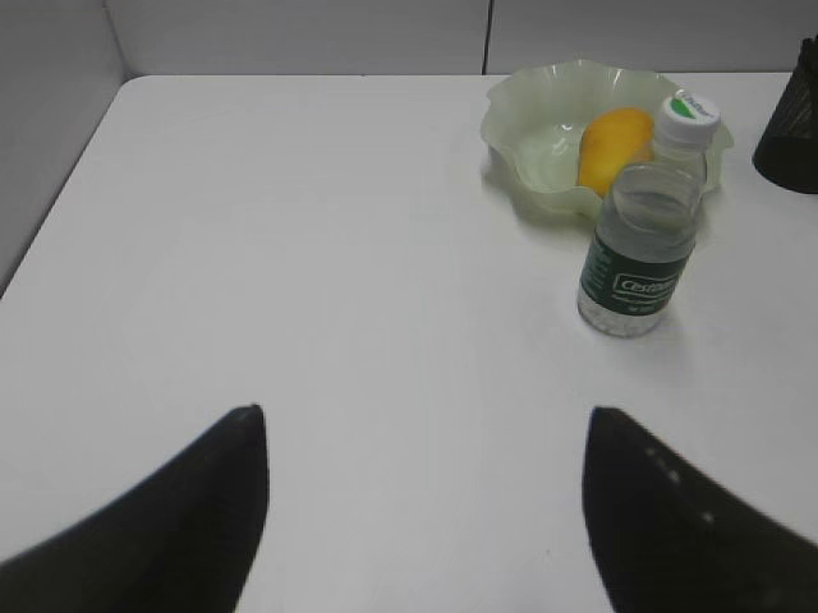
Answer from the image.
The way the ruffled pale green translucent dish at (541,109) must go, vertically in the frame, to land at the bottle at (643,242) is down.
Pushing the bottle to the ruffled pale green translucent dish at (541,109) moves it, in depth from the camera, farther
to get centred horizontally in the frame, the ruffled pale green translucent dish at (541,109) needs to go left.
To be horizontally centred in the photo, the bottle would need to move left.
